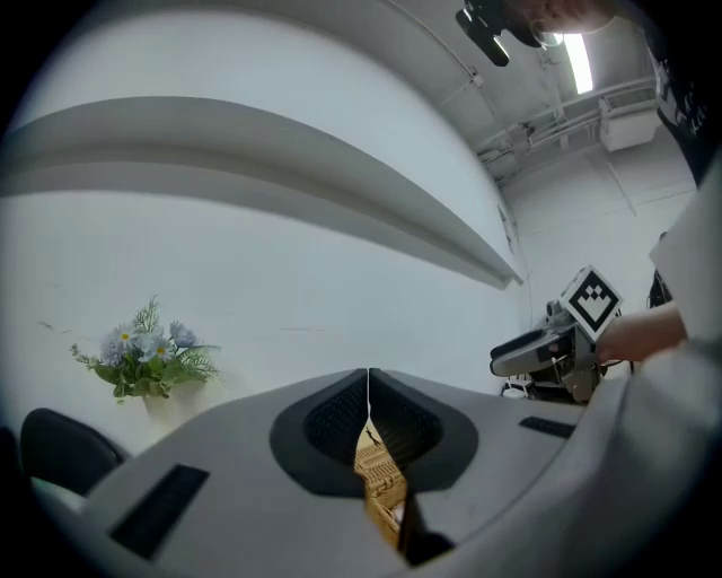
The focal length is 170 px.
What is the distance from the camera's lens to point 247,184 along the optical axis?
0.35 meters

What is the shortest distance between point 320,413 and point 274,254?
1.276 ft

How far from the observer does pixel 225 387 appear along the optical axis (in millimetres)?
268

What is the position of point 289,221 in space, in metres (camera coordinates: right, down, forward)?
(-0.190, -0.170, 0.406)

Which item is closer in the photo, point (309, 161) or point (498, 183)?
point (309, 161)

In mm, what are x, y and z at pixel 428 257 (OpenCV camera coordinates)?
(290, -130, 725)

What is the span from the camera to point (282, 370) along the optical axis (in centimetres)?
34.4

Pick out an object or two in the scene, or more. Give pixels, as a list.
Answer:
- box [384, 482]

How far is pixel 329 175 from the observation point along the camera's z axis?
44.8 centimetres

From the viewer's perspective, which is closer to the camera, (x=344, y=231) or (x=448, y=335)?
(x=344, y=231)

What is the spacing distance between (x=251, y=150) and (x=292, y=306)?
0.42m

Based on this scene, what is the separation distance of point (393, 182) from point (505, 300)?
5.864 feet

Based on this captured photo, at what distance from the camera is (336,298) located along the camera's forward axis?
451 millimetres

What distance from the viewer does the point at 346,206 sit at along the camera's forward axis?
515 millimetres

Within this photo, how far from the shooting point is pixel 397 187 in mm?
495

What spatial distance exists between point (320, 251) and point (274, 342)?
25.7 centimetres

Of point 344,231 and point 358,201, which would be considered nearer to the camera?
point 344,231

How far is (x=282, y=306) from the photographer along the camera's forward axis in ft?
1.22
